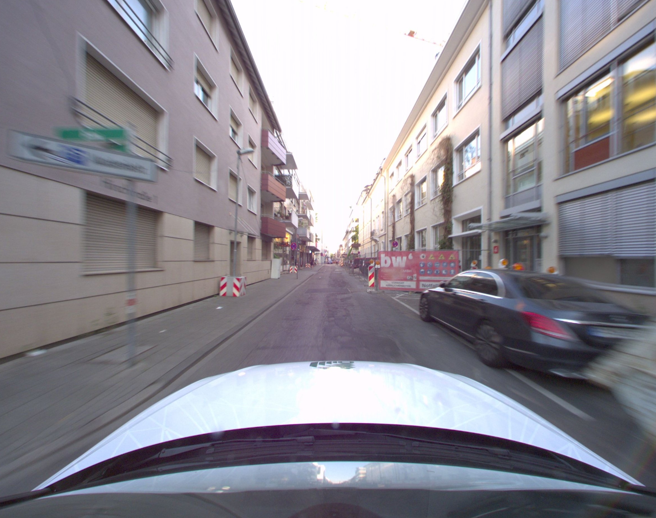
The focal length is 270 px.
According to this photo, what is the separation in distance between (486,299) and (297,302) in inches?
283

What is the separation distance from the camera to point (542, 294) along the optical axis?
3.69 metres

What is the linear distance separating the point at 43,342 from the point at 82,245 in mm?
1691

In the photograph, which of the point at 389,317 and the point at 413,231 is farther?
the point at 413,231

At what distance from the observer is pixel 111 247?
5975mm

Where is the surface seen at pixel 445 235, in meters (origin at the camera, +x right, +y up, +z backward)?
(6.85, 1.36, -15.89)

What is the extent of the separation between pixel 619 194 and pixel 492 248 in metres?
5.34

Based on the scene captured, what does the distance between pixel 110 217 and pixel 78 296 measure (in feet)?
6.07

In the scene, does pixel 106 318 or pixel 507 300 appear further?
pixel 106 318

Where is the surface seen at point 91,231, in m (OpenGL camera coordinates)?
(-4.75, 0.54, -5.44)

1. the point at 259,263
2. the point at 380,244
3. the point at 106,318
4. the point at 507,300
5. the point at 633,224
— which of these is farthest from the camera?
the point at 380,244

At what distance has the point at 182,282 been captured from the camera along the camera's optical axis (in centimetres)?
837

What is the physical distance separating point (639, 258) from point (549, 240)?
8.32 ft

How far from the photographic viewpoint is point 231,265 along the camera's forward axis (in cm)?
1378

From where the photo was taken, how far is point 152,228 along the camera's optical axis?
24.0ft

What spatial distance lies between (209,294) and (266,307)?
2778 mm

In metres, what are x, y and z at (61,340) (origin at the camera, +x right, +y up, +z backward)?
(-4.59, -1.39, -4.68)

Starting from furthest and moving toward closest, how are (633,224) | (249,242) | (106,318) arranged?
(249,242)
(633,224)
(106,318)

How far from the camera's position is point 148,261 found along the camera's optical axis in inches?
284

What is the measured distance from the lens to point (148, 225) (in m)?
7.13

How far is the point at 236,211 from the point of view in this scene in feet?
42.7

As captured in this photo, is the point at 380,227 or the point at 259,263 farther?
the point at 380,227

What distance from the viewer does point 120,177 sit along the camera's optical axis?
12.4 feet
